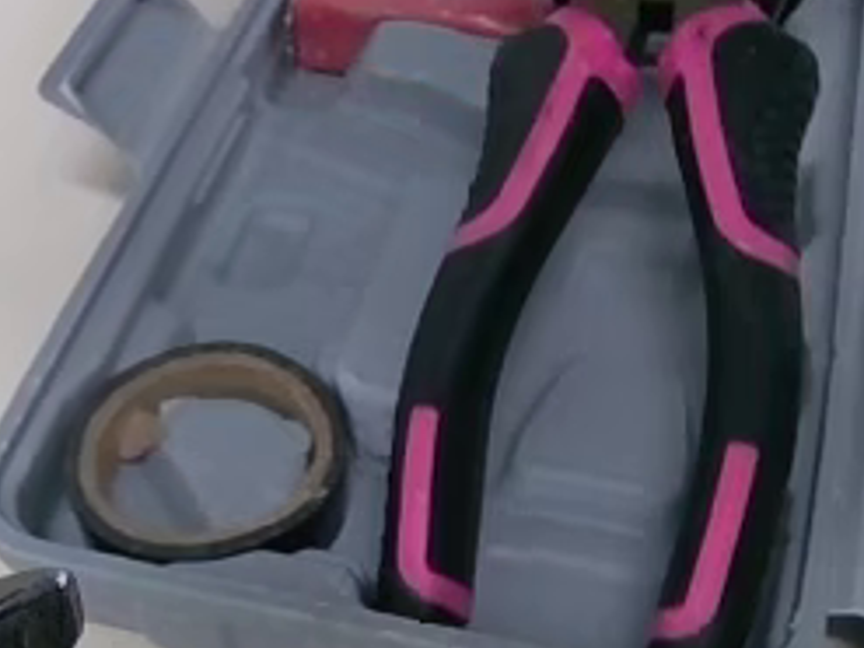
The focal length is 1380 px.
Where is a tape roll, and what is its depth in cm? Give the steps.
Pixel: (120, 432)
Endpoints: (75, 453), (348, 453)
Apparent size = 348 - 75 = 273 px
Actual size ≈ 4.2 cm
Depth = focal length · actual size / apparent size = 1380 · 4.2 / 273 = 21.2 cm
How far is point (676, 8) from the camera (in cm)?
21.0
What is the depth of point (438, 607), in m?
0.187
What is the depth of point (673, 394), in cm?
22.0
